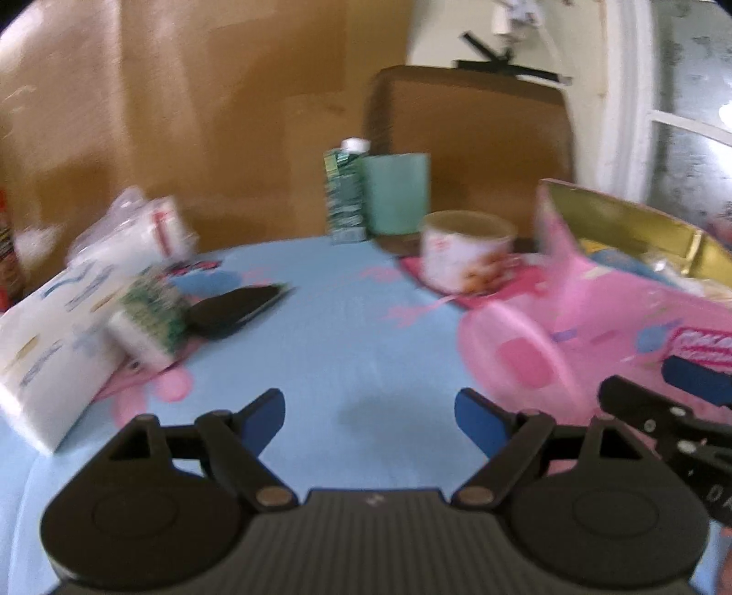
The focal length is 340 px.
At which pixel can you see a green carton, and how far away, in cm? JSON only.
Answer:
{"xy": [343, 192], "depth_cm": 40.2}

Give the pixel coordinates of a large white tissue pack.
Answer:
(51, 330)

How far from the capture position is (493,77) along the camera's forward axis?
1.317ft

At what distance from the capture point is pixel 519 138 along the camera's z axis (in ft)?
1.47

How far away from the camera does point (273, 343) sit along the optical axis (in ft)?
0.79

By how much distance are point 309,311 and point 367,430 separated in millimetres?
130

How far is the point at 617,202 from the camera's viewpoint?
393 millimetres

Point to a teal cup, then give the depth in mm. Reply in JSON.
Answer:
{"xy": [398, 192], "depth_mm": 404}

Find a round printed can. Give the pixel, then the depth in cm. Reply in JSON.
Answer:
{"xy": [462, 256], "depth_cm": 27.8}

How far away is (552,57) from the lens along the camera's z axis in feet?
1.33

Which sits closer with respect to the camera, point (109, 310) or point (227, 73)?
point (109, 310)

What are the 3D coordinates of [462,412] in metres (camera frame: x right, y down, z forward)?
(0.037, 0.042, 0.135)

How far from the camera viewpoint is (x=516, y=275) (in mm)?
325

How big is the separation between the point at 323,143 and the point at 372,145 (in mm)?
69

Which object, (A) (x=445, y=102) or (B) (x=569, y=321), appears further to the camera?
(A) (x=445, y=102)

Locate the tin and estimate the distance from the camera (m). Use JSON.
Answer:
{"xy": [618, 311], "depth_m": 0.193}

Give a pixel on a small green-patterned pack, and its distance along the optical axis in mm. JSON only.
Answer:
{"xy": [147, 321], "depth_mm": 198}

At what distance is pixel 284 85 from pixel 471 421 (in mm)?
451

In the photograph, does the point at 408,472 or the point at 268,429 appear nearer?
the point at 268,429

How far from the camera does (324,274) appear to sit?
0.33m

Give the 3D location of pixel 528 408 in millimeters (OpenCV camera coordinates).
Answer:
(89, 55, 179)

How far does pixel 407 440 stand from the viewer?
0.17 m

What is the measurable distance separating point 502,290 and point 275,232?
330mm
